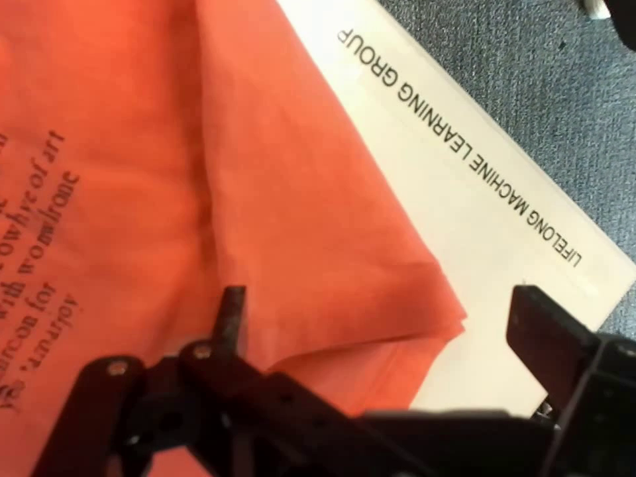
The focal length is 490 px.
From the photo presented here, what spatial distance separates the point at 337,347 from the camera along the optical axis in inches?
7.27

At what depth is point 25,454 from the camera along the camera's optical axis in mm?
167

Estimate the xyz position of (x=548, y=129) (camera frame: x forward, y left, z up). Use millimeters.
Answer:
(1069, -485, 230)

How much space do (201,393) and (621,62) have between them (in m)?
1.245

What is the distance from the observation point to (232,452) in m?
0.098

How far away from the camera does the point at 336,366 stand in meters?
0.188

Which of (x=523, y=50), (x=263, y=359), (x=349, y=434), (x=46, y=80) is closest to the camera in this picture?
(x=349, y=434)

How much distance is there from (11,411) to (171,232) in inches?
3.27

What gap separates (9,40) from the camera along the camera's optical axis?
0.444ft

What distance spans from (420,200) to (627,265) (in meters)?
0.119

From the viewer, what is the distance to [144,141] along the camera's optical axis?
15.5 centimetres

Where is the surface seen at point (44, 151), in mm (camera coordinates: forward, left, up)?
(145, 85, 27)

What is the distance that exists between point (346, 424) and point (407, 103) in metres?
0.132

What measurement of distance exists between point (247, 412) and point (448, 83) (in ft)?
0.483

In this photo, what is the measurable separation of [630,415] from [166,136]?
0.459 ft

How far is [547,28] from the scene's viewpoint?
999 mm

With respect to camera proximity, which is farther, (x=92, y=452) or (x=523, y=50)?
(x=523, y=50)

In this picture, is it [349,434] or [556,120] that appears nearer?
[349,434]

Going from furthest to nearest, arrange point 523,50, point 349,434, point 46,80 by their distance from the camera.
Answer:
point 523,50 → point 46,80 → point 349,434

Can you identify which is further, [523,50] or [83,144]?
[523,50]

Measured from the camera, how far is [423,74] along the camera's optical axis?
183mm

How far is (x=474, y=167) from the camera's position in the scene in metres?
0.201

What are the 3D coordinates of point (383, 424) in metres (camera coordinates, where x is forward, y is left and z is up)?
(0.094, -0.012, -0.035)
